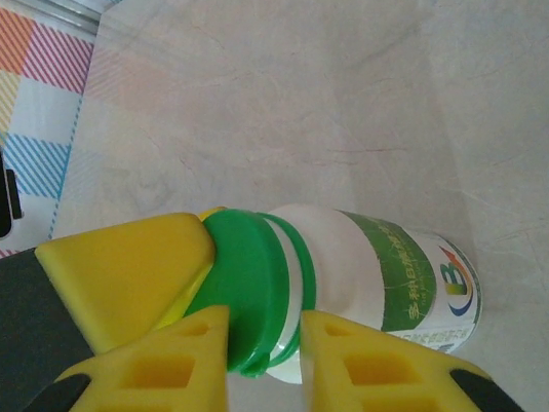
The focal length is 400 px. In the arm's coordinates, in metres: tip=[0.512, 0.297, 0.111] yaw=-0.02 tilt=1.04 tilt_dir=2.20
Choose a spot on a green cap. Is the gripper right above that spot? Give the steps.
Green cap: at (246, 291)
Spot straight below the gripper: (267, 331)
Error right in the image ~ 0.000 m
Error up in the image ~ 0.009 m
Image right, in the arm's axes = (cos(yaw), sin(yaw)) = (cos(-0.02), sin(-0.02)) = (1.000, -0.020)
Image up, in the arm's axes = (-sin(yaw), cos(yaw)) = (0.020, 1.000)
Move = error right * image right + error up * image up = 0.000 * (1.000, -0.020) + 0.009 * (0.020, 1.000) = (0.000, 0.009) m
Target = tip + move = (0.512, 0.297) + (0.000, 0.009) = (0.512, 0.306) m
Distance to move = sqrt(0.000**2 + 0.009**2) = 0.009 m
Lined up (within 0.02 m)? 0.009 < 0.02, so yes
